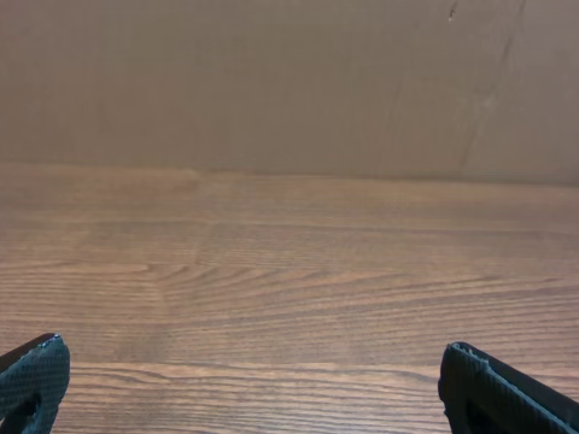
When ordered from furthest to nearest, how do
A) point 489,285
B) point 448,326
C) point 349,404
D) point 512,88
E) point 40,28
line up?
point 512,88 > point 40,28 > point 489,285 > point 448,326 > point 349,404

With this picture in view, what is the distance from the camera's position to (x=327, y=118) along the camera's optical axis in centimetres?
58.6

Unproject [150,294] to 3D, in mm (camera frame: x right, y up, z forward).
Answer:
(-128, -71, 349)

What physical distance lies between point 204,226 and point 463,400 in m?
0.400

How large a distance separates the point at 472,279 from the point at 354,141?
0.274 meters

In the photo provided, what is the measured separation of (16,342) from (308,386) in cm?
22.5

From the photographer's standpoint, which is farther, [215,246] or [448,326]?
[215,246]

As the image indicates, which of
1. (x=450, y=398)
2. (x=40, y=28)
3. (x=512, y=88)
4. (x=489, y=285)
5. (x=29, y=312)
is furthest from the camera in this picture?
(x=512, y=88)

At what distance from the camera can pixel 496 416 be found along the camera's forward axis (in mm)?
79

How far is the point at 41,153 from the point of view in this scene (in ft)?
1.844

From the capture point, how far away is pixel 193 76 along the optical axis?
527 mm

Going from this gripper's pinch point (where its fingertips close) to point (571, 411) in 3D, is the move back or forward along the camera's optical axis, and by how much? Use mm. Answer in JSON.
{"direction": "back", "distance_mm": 29}

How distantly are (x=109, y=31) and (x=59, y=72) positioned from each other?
92 millimetres

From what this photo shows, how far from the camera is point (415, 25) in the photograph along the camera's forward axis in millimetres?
530

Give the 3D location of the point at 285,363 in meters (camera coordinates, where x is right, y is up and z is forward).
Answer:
(-0.004, -0.113, 0.302)

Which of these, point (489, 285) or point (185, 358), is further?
point (489, 285)

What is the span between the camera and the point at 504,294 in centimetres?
41.2

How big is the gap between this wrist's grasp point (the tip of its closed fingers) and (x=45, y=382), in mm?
47

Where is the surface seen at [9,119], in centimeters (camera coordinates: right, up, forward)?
(-40.5, 14.0, 52.9)

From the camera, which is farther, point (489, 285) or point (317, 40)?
point (317, 40)

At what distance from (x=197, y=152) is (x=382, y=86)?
28.8 cm

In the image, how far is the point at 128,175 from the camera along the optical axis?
0.560 m

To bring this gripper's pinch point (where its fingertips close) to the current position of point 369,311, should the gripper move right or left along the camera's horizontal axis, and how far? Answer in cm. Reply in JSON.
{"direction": "right", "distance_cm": 8.2}

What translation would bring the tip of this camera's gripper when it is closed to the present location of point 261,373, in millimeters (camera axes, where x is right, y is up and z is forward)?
(-13, -83, 197)

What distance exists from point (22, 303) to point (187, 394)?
0.574ft

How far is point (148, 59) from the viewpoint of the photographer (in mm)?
508

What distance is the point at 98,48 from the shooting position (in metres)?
0.492
